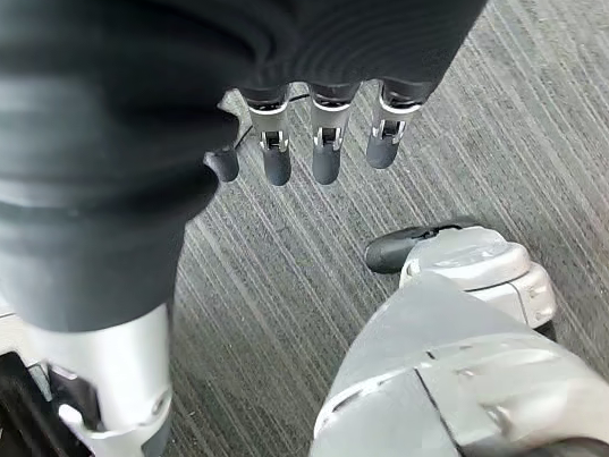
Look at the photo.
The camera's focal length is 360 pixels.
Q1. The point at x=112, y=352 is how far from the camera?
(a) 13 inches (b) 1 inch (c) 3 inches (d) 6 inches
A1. c

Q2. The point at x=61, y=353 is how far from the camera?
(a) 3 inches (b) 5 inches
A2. a

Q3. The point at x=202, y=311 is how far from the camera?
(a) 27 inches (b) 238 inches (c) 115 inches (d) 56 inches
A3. a

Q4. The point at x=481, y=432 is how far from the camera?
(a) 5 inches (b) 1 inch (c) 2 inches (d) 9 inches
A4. a

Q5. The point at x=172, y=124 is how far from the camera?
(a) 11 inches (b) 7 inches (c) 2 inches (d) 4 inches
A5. c

